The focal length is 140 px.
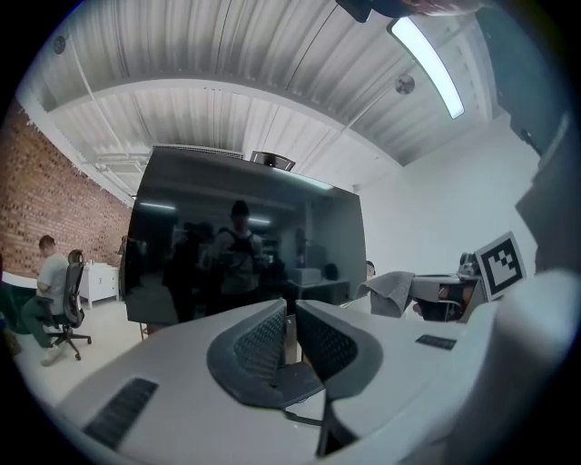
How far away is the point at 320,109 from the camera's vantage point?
1.253 metres

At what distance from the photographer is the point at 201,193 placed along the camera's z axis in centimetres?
50.7

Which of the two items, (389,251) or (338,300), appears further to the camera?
(389,251)

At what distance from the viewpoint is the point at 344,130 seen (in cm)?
139.3

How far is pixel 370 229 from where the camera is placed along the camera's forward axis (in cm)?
253.3

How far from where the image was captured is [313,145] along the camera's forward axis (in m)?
1.927

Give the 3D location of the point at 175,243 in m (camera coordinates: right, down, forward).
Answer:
(-0.438, 0.051, 0.434)

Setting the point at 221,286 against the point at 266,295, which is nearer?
the point at 221,286

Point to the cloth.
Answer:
(396, 289)

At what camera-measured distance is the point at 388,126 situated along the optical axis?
1433 millimetres

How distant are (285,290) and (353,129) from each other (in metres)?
1.995

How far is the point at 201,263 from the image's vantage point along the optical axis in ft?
1.547

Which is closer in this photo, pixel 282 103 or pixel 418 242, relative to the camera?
pixel 282 103

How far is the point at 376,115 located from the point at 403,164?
1.192 meters

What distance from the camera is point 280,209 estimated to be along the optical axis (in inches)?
26.06

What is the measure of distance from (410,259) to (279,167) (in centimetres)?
244.5

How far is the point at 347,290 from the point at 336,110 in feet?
6.396

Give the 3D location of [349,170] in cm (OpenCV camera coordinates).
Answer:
(119.7, -121.0, 248.9)
